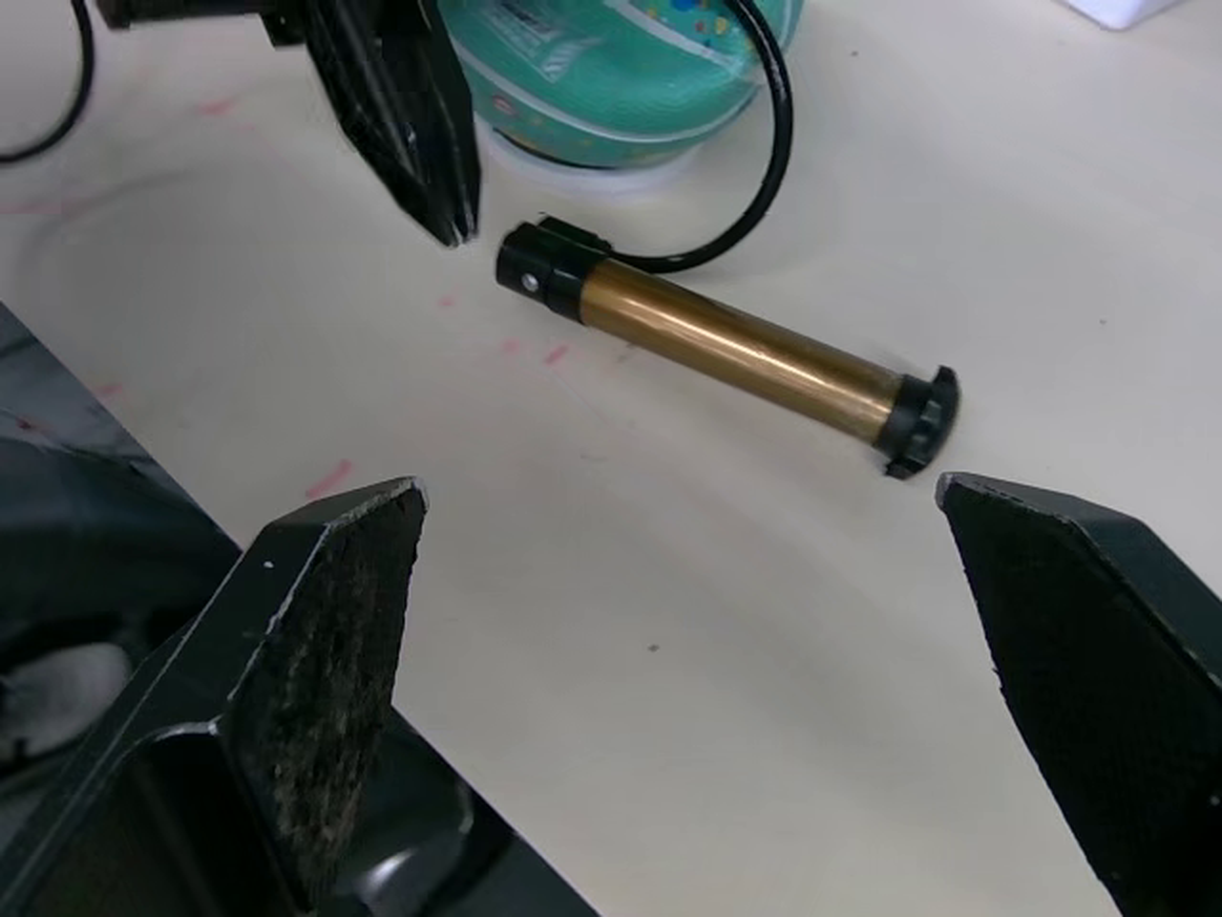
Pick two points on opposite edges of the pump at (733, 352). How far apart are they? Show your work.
True span ≈ 18.6 cm
Edge pixels: (496, 262), (949, 434)
Span in pixels = √((949 - 496)² + (434 - 262)²) = 485 px
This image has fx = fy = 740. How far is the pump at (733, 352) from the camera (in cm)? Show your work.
Distance = focal length · true span / span in pixels = 740 · 18.6 / 485 = 28.4 cm
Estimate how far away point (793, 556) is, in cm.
26.7
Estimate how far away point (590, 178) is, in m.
0.356
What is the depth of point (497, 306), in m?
0.317
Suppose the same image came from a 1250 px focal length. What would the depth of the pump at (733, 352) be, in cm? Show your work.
Distance = focal length · true span / span in pixels = 1250 · 18.6 / 485 = 47.9 cm
